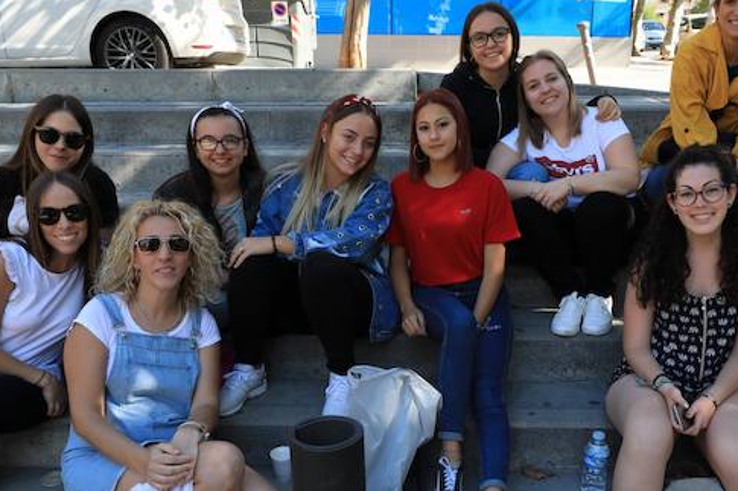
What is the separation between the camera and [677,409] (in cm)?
258

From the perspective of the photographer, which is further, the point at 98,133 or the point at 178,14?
the point at 178,14

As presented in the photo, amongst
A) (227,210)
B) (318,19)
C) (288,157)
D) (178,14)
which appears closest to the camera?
(227,210)

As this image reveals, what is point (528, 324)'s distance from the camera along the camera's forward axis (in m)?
3.65

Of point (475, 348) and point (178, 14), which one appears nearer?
point (475, 348)

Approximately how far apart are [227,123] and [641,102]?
3.55 meters

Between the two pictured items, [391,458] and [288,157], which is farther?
[288,157]

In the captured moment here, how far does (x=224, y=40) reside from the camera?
772 cm

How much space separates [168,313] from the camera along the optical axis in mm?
2878

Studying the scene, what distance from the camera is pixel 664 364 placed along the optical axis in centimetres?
279

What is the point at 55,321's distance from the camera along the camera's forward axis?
10.1ft

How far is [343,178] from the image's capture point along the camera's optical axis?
332cm

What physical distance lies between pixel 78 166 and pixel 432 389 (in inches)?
71.3

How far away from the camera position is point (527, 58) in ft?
12.5

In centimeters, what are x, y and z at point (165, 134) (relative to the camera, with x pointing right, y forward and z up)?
(-143, 579, 78)

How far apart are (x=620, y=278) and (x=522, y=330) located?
0.65 meters

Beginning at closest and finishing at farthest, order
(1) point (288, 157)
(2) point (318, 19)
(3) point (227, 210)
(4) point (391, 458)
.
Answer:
1. (4) point (391, 458)
2. (3) point (227, 210)
3. (1) point (288, 157)
4. (2) point (318, 19)

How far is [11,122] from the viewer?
583cm

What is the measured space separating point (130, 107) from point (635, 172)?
3.93 m

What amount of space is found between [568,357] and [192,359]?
1652 mm

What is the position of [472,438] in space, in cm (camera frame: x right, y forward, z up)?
(42, 310, -78)

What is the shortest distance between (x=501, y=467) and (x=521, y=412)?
0.42 metres

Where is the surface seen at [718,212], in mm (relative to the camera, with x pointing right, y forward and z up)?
(1218, 2659, 116)
